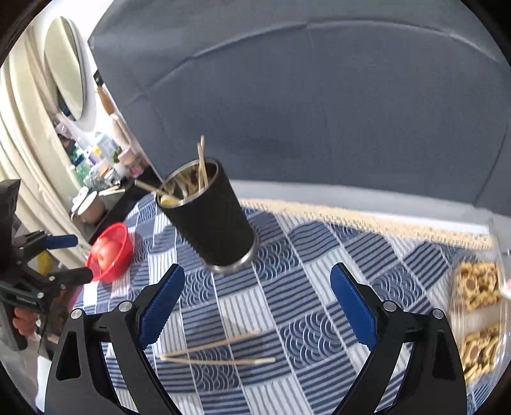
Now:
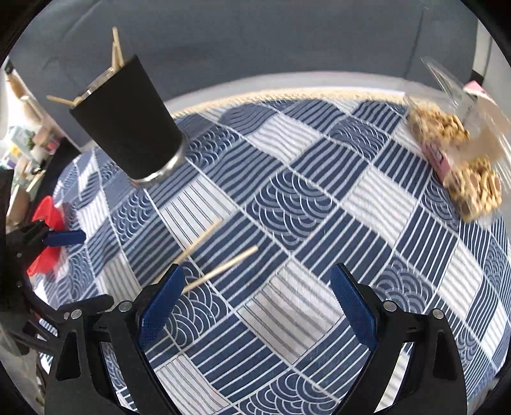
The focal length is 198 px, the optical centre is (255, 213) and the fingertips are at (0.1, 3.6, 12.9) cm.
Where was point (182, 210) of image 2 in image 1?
[235, 308]
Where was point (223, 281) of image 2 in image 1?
[244, 369]
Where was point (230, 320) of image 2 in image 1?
[237, 391]
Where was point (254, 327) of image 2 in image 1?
[250, 402]
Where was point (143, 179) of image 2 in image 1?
[213, 266]
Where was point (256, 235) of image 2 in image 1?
[278, 351]
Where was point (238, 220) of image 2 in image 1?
[271, 335]
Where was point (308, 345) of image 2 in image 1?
out of view
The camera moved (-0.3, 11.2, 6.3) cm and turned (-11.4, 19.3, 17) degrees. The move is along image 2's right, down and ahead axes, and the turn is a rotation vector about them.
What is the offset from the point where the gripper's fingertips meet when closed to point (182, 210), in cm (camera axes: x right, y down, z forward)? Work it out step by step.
Same point in image 1: (235, 308)
Lens distortion: too large to triangulate
Depth ≈ 22.0 cm
Right of the camera ≈ -8.5 cm
Down from the camera ≈ -0.4 cm
From the fingertips = (right, down, depth) - fingertips = (-8.5, -0.4, 22.0) - (0.1, 3.6, 12.9) = (-8.6, -4.0, 9.1) cm
Is that point where the fingertips would close? no
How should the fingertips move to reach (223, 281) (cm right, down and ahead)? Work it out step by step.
Same point in image 1: (244, 369)
Lens distortion: too large to triangulate
Depth ≈ 17.6 cm
Right of the camera ≈ -3.0 cm
Down from the camera ≈ 6.4 cm
From the fingertips = (right, down, depth) - fingertips = (-3.0, 6.4, 17.6) - (0.1, 3.6, 12.9) = (-3.1, 2.8, 4.7) cm
Is that point where the fingertips would close? no
